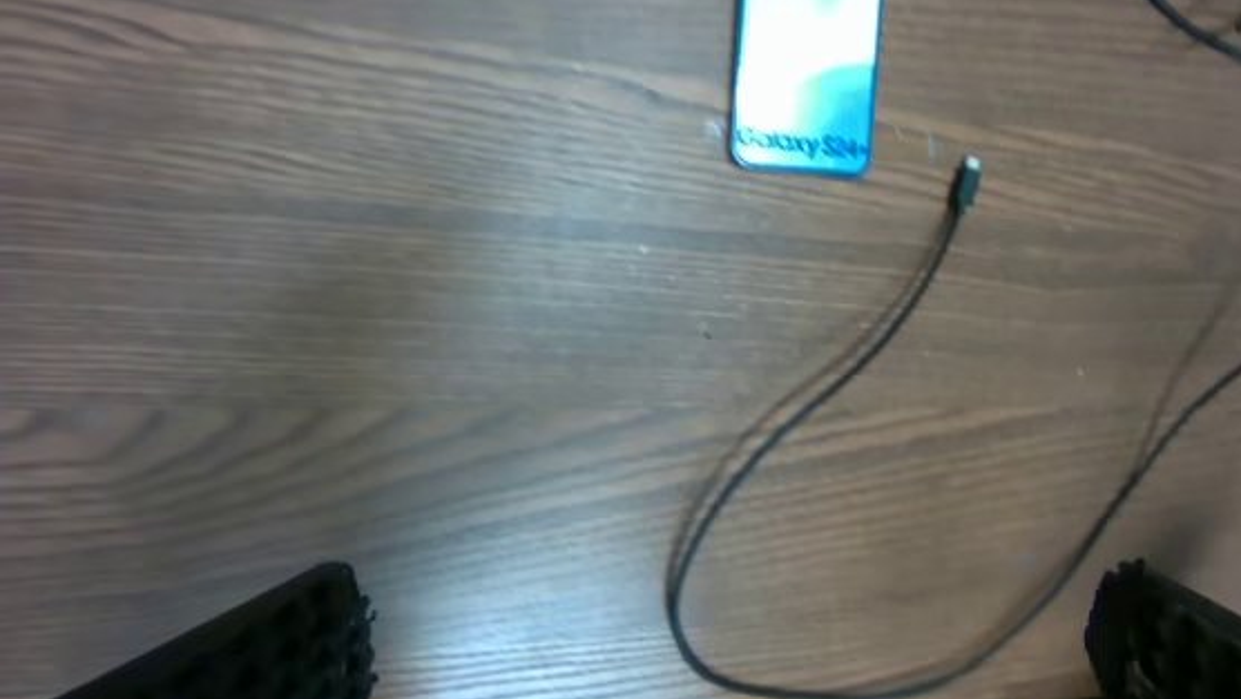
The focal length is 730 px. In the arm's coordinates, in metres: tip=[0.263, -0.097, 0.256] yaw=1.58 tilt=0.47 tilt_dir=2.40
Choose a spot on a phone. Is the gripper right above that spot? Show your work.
Phone: pixel (811, 10)
Where the gripper would land: (530, 356)
Offset right in the image ≈ 0.135 m
Offset up in the image ≈ 0.169 m
Image right, in the arm's axes = (cos(yaw), sin(yaw)) = (cos(1.58), sin(1.58)) = (-0.009, 1.000)
Image up, in the arm's axes = (-sin(yaw), cos(yaw)) = (-1.000, -0.009)
Move = offset right × image right + offset up × image up = 0.135 × (-0.009, 1.000) + 0.169 × (-1.000, -0.009) = (-0.170, 0.133) m
Target = tip + move = (0.263, -0.097) + (-0.170, 0.133) = (0.093, 0.036) m
Distance to move = √((-0.170)² + 0.133²) = 0.216 m
Lined up (within 0.02 m)? 0.216 ≥ 0.02, so no
